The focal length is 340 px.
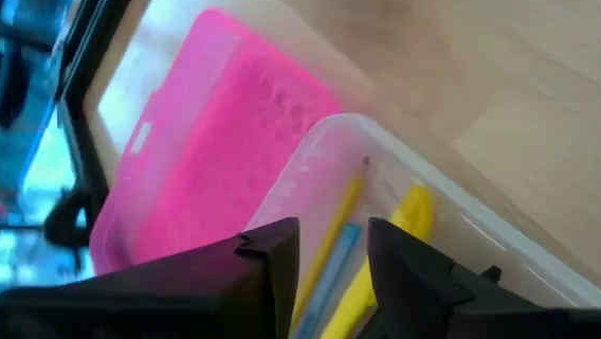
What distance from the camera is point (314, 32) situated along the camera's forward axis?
20.7 centimetres

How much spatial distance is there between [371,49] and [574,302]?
0.137 m

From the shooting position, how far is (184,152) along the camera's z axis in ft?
0.875

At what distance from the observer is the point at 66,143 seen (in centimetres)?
39.2

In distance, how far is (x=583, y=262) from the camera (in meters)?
0.113

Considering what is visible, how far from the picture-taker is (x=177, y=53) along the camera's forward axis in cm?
30.5

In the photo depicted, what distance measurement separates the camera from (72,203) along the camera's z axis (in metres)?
0.331

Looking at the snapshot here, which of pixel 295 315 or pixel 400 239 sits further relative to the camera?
pixel 295 315

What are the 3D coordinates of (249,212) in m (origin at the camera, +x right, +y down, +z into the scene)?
(-0.031, 0.026, 0.209)

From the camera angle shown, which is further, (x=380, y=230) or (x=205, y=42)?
(x=205, y=42)

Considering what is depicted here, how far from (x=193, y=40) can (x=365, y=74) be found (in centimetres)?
16.8

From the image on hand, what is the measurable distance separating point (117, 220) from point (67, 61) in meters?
0.283

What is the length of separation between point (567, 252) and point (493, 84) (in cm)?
6.9

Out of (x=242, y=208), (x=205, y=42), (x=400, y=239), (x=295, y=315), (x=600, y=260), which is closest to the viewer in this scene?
(x=400, y=239)

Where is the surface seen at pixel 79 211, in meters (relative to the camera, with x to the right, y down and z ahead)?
(-0.220, 0.042, 0.334)

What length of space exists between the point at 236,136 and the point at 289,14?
86 mm

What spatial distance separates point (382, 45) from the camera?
6.93 inches

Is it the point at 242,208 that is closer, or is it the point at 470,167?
the point at 470,167

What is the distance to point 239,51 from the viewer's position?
0.244m

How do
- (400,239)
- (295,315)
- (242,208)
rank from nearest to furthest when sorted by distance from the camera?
(400,239) → (295,315) → (242,208)

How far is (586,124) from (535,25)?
0.043 metres

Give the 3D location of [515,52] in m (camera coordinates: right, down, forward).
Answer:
(0.085, -0.046, 0.137)

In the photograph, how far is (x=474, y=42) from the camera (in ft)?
0.485
